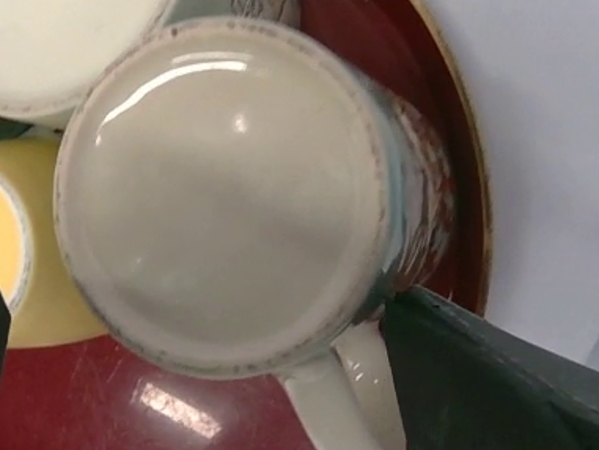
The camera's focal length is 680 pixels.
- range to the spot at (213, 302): 14.0 cm
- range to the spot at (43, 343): 20.9 cm
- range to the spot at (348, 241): 13.4 cm
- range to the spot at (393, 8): 25.6 cm
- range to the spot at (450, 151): 25.7 cm
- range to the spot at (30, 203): 19.3 cm
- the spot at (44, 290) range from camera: 19.7 cm
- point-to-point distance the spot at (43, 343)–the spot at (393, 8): 17.2 cm
